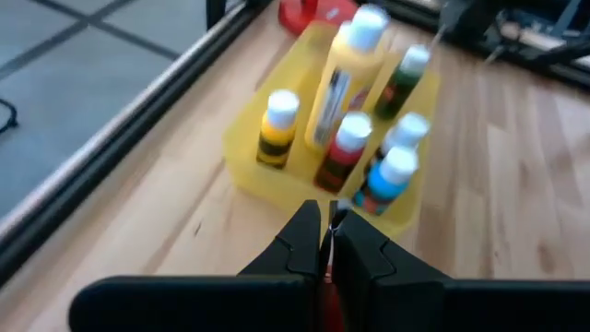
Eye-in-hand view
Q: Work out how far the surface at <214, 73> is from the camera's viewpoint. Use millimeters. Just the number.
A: 408
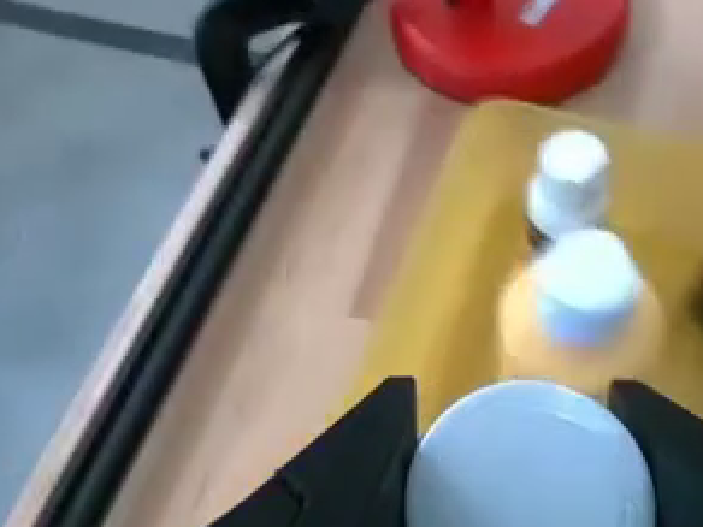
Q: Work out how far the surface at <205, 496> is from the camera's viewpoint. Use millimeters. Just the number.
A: 360
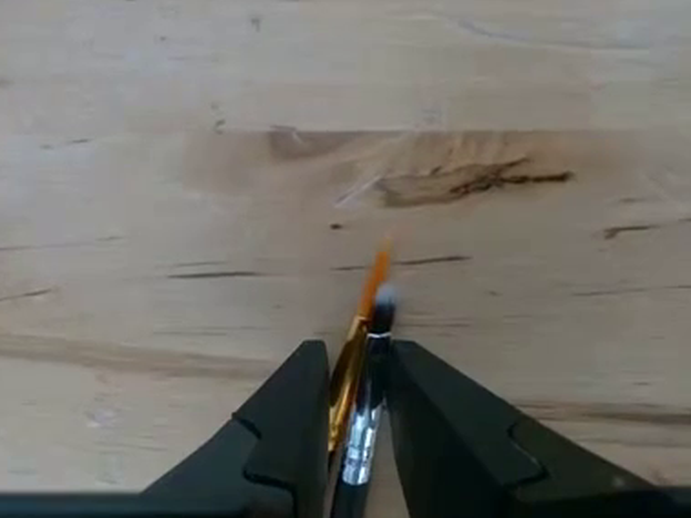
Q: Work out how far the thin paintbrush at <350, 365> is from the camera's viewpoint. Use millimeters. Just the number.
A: 110
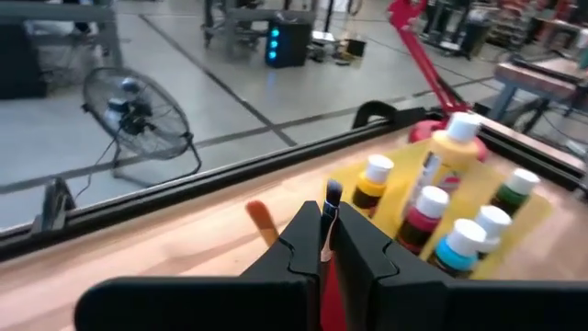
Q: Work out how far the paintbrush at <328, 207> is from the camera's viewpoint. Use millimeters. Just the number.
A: 98
